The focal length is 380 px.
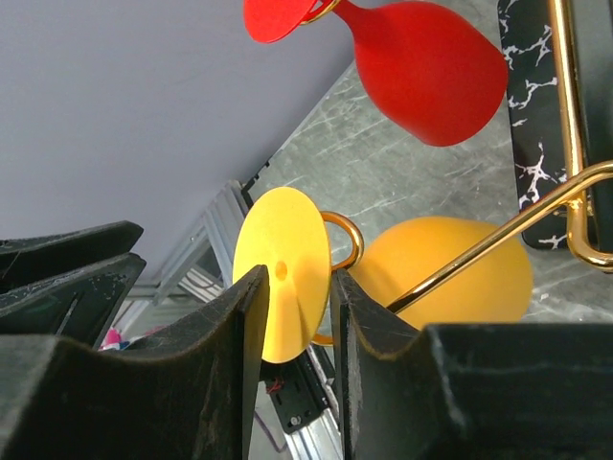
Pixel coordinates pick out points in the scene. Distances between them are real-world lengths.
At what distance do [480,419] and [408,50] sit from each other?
223 millimetres

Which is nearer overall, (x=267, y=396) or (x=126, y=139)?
(x=126, y=139)

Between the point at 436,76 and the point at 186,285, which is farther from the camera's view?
the point at 186,285

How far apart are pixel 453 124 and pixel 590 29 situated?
0.513 ft

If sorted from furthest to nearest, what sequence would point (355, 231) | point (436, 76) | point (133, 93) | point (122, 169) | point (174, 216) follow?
point (174, 216) → point (122, 169) → point (133, 93) → point (436, 76) → point (355, 231)

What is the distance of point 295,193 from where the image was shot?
160 millimetres

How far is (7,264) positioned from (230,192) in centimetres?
42.9

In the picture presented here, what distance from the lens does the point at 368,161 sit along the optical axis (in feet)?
1.566

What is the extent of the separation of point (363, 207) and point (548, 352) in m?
0.443

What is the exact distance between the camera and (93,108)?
442 mm

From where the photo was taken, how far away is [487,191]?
0.381 meters

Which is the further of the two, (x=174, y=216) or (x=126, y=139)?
(x=174, y=216)

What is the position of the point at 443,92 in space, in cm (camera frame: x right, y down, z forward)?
(8.2, -8.4, 23.5)

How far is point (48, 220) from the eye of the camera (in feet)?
1.787

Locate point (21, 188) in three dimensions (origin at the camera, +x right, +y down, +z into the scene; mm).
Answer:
(-379, -50, 482)

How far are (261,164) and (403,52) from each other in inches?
18.05

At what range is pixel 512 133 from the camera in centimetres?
35.5

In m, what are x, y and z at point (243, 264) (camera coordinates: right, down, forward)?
(-0.034, 0.018, 0.184)

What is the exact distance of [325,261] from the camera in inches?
5.66

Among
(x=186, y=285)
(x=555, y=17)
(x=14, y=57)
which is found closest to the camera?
(x=555, y=17)

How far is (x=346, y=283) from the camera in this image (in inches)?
4.70

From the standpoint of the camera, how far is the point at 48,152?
46.0 cm

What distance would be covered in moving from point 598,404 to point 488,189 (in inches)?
15.07
